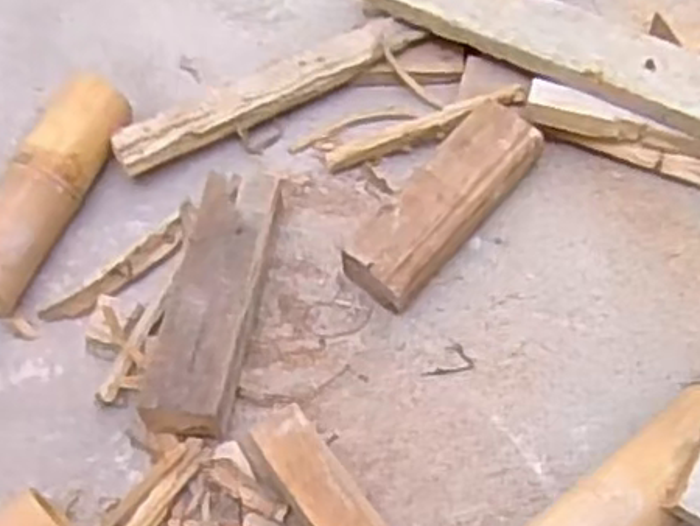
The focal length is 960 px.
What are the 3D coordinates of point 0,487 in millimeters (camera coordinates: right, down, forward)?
(-263, 171, 730)

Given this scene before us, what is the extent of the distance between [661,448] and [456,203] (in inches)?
10.61

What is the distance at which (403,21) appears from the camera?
2.879ft

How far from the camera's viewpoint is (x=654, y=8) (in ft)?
2.936

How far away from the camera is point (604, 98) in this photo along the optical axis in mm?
800

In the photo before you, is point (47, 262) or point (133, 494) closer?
point (133, 494)

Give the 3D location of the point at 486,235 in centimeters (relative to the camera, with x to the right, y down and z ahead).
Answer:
(11.5, -2.2, 80.7)

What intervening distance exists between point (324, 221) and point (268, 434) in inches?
8.98

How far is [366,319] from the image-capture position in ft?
2.543

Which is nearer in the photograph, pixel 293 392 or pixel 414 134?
pixel 293 392

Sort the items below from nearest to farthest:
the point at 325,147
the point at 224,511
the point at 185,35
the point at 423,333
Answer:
the point at 224,511 → the point at 423,333 → the point at 325,147 → the point at 185,35

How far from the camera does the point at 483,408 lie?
0.727 m

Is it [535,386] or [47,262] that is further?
[47,262]

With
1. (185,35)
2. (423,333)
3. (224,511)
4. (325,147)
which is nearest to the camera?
(224,511)

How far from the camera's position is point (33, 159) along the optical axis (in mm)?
799

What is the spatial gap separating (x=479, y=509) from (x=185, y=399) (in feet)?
0.752

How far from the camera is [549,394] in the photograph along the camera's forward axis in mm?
725

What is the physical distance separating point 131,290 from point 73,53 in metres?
0.263

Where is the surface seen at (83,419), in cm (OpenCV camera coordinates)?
(-20.5, 12.2, 74.9)

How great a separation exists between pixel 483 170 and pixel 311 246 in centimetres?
15.5

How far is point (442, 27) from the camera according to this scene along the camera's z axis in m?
0.858

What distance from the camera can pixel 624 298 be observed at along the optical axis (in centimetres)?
76.6

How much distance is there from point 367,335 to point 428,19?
290 mm
